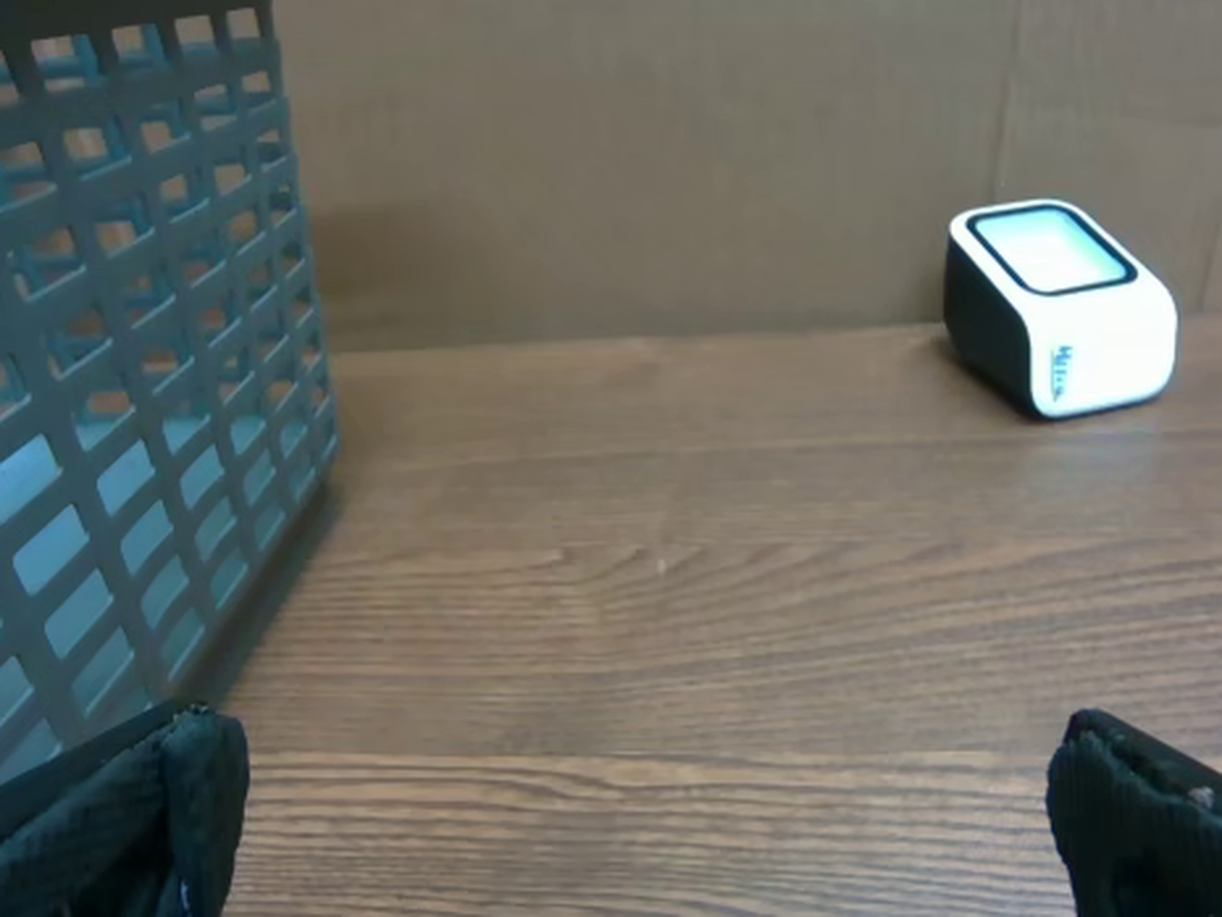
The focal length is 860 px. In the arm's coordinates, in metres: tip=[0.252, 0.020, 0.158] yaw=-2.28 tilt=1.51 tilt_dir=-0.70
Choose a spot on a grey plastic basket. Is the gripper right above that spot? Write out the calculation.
Grey plastic basket: pixel (67, 432)
Going straight down, the gripper lands: below the image
Offset right in the image ≈ -0.160 m
Offset up in the image ≈ 0.139 m
Image right, in the arm's axes = (cos(yaw), sin(yaw)) = (cos(-2.28), sin(-2.28)) = (-0.651, -0.759)
Image up, in the arm's axes = (-sin(yaw), cos(yaw)) = (0.759, -0.651)
Move = offset right · image right + offset up · image up = -0.160 · (-0.651, -0.759) + 0.139 · (0.759, -0.651) = (0.210, 0.031) m
Goal = tip + move = (0.252, 0.020) + (0.210, 0.031) = (0.462, 0.051) m
Length of the move = √(0.210² + 0.031²) = 0.212 m
Lined up (within 0.02 m)? 0.212 ≥ 0.02, so no
